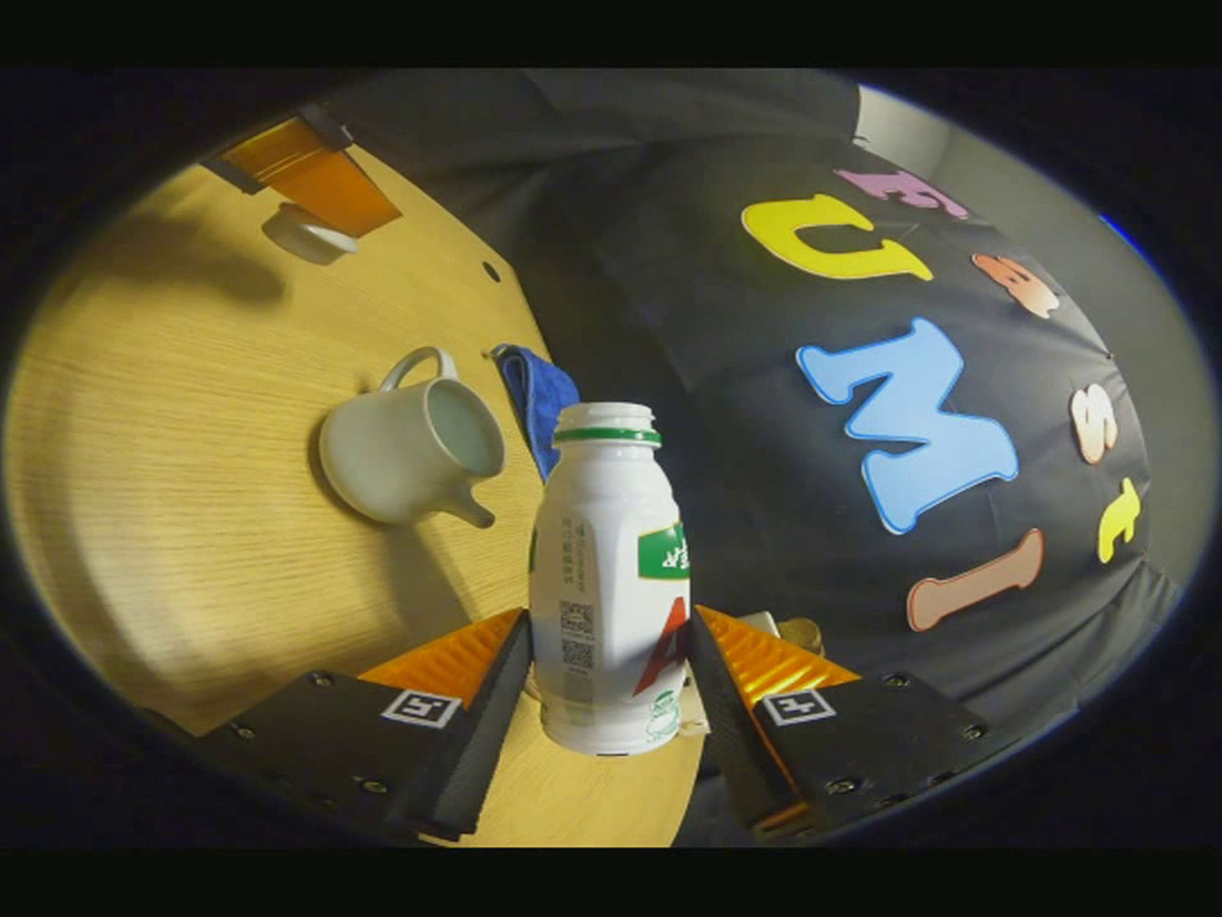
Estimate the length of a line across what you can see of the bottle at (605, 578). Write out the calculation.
True span: about 5.1 cm
Endpoints: (531, 578), (689, 578)
Span in pixels = 689 - 531 = 158 px
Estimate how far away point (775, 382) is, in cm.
56.9
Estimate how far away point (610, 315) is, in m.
0.722
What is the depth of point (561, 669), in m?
0.128
